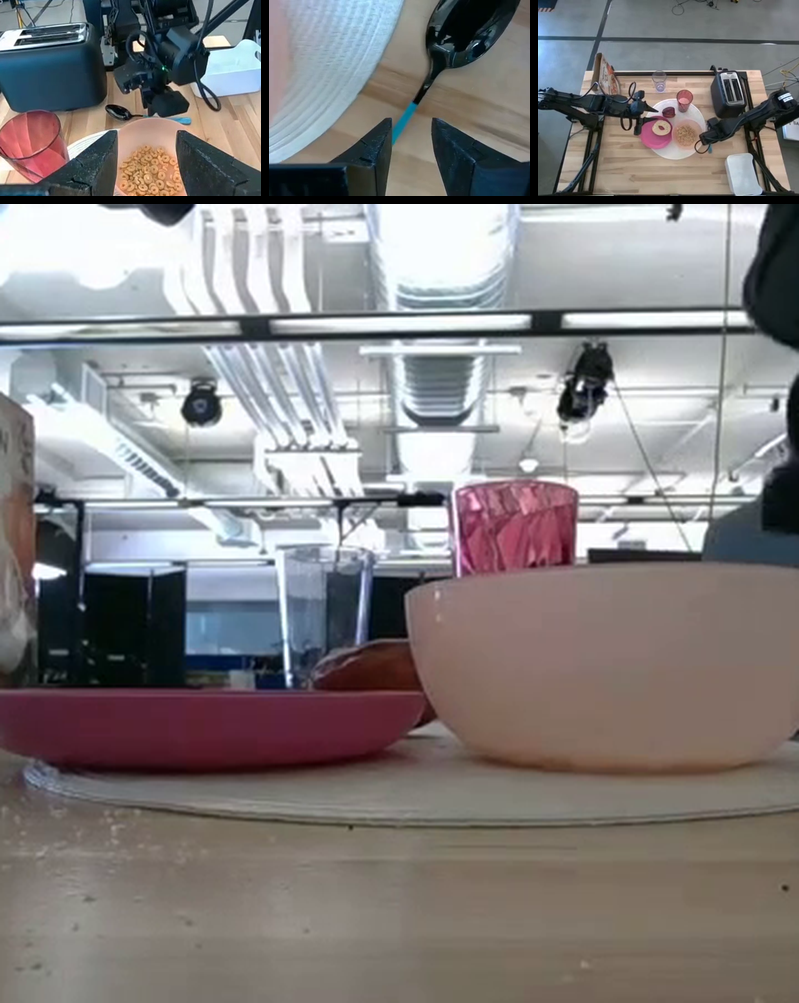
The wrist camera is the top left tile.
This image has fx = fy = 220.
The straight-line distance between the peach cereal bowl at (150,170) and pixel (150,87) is 15.8 cm.
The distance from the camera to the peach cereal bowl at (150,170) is 41.9 cm.
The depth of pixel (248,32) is 66.2 cm.
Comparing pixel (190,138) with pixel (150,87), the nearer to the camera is pixel (190,138).
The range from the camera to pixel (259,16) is 62.5 cm.
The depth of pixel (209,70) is 65.5 cm.
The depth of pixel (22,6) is 105.3 cm.
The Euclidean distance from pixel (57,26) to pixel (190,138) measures 51.4 cm.
